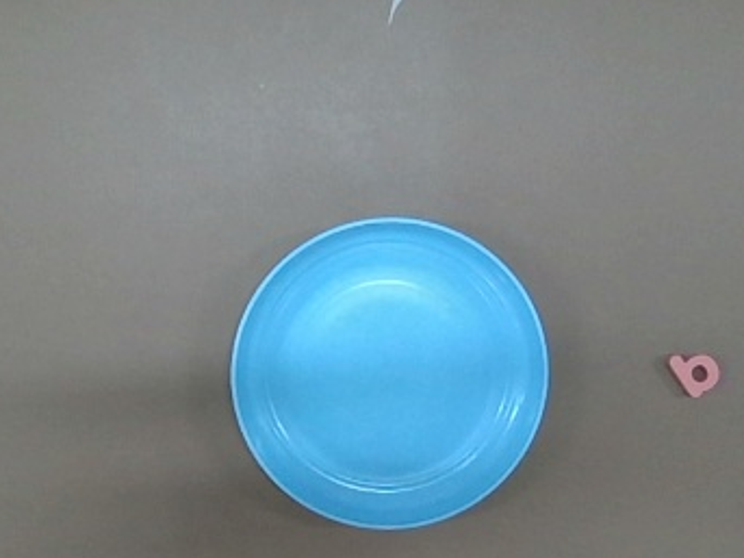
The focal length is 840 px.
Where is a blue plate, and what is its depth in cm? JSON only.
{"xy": [389, 350], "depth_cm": 54.3}
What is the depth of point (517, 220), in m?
0.538
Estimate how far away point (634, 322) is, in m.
0.546
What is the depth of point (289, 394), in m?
0.544
